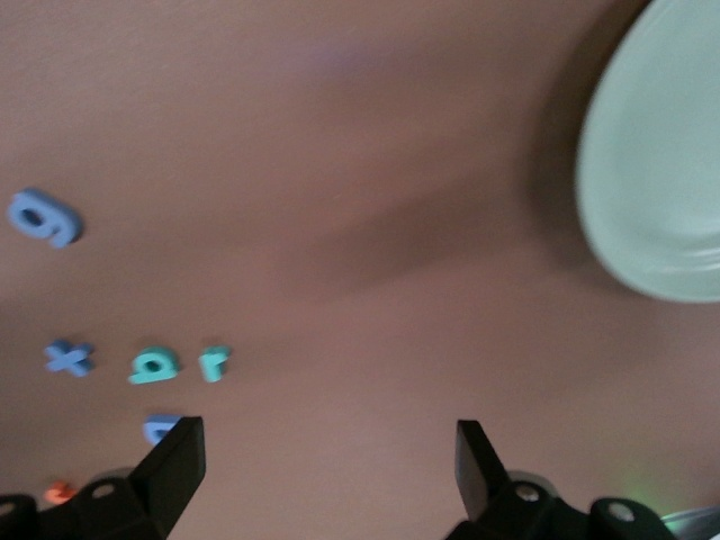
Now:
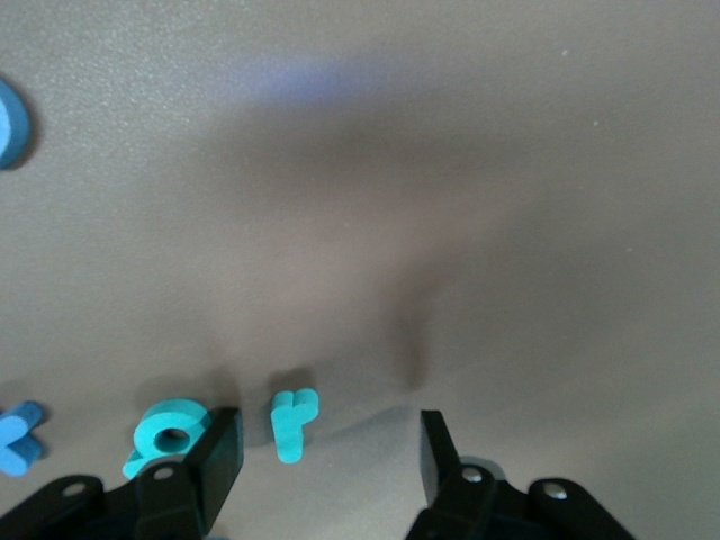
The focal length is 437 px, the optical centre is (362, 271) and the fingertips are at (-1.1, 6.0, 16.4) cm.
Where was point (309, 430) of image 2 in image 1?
[224, 366]
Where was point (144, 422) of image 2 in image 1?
[140, 356]
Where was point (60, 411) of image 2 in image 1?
[99, 348]
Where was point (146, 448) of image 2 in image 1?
[139, 368]
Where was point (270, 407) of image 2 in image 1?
[199, 355]
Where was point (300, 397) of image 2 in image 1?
[216, 350]
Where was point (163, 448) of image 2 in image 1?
[148, 369]
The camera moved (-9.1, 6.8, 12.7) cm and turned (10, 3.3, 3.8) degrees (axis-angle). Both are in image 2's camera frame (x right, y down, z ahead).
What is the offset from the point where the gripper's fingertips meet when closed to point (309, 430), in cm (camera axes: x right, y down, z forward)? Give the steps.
In image 1: (224, 366)
Lens distortion: small
With the camera's turn undone = (224, 366) rotated by (-10, -3.3, -3.8) degrees = (197, 464)
Parallax in x = 197 - 309 = -112 px
Pixels from centre = 197 - 362 = -165 px
Depth = (focal length * move right - pixels from centre * move ahead) / parallax = (437 * (-9.1) - (-165) * 12.7) / (-112) = (-3976.7 - (-2095.5)) / (-112) = -1881.2 / (-112) = 16.8 cm
Right of the camera = (x - centre x) * depth / focal length = (309 - 362) * 16.8 / 437 = -2.0 cm
Down from the camera = (y - centre y) * depth / focal length = (430 - 271) * 16.8 / 437 = 6.1 cm
Offset = (right, down, depth) - fingertips = (-2.0, 6.1, 16.8) - (-1.1, 6.0, 16.4) = (-0.9, 0.1, 0.4) cm
Would the fingertips close on that exact spot? yes
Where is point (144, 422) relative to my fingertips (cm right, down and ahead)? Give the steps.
In image 1: (140, 356)
Lens distortion: too large to triangulate
Estimated depth: about 14.4 cm
Right of the camera = (x - centre x) * depth / focal length = (144 - 362) * 14.4 / 437 = -7.2 cm
Down from the camera = (y - centre y) * depth / focal length = (422 - 271) * 14.4 / 437 = 5.0 cm
Offset = (right, down, depth) - fingertips = (-7.2, 5.0, 14.4) - (-1.1, 6.0, 16.4) = (-6.1, -1.0, -2.0) cm
Would the fingertips close on that exact spot? no
